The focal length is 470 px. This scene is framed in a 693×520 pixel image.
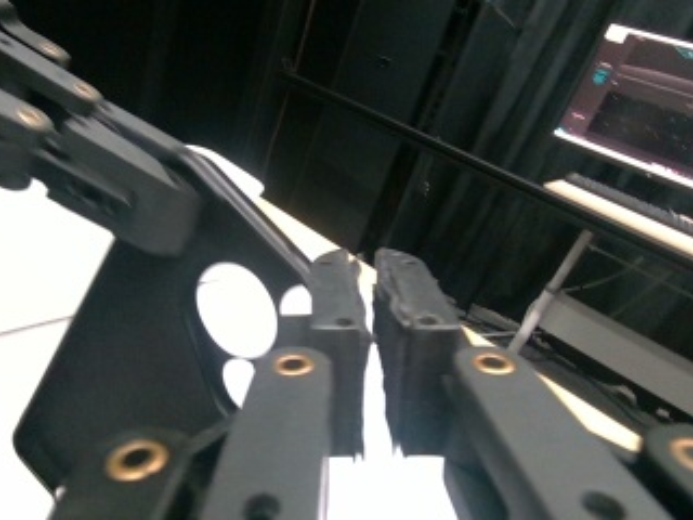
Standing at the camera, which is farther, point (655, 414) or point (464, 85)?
point (655, 414)

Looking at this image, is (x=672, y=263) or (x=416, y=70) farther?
(x=416, y=70)

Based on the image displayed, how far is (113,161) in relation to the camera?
0.373 feet

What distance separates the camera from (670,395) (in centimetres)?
152.9

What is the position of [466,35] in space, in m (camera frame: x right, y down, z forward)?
(0.353, -0.662, 1.405)

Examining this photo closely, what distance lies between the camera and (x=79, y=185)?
0.376 ft

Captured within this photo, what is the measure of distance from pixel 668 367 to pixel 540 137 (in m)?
0.951

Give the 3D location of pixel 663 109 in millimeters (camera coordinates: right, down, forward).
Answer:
(911, -434, 1396)

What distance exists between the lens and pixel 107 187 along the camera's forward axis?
115 millimetres

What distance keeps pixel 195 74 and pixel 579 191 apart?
1123 mm

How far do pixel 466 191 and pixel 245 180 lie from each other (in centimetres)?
182.9

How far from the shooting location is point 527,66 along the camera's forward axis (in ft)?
6.255

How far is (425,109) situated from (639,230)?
74.3 centimetres

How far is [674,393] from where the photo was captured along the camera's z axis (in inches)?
60.07

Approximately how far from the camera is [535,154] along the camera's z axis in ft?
6.394

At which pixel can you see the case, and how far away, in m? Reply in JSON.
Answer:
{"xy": [146, 358], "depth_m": 0.142}

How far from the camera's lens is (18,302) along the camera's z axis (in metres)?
0.310

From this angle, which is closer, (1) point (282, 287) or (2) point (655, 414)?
(1) point (282, 287)
